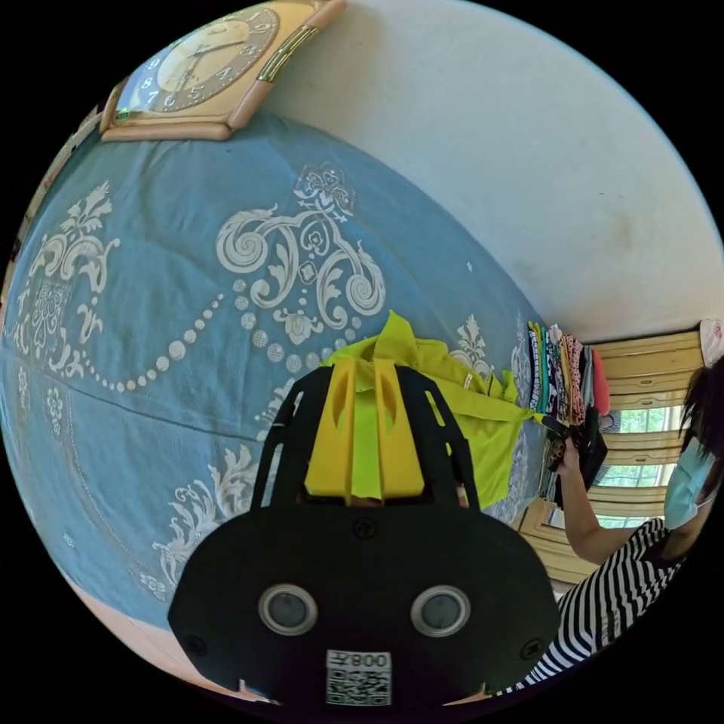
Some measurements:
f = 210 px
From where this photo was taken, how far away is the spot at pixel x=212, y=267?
From the lens, the spot at pixel x=212, y=267 is about 21.3 cm away.
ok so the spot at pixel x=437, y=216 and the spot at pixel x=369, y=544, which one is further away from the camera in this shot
Between the spot at pixel x=437, y=216 and the spot at pixel x=369, y=544, the greater distance from the camera belongs to the spot at pixel x=437, y=216.
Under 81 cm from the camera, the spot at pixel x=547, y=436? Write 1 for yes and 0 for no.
0
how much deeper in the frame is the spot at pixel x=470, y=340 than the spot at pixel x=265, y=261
How much farther the spot at pixel x=470, y=340 is than the spot at pixel x=265, y=261 from the camera: 25.4 cm.
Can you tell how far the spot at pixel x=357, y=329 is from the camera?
The camera depth at the spot at pixel x=357, y=329 is 32.8 cm.
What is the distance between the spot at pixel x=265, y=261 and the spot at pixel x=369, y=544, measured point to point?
A string stretched from the spot at pixel x=265, y=261 to the spot at pixel x=369, y=544 would measure 31.7 cm.
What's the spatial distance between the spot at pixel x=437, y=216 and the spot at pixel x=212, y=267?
The spot at pixel x=212, y=267 lies at a distance from the spot at pixel x=437, y=216 of about 54.5 cm.
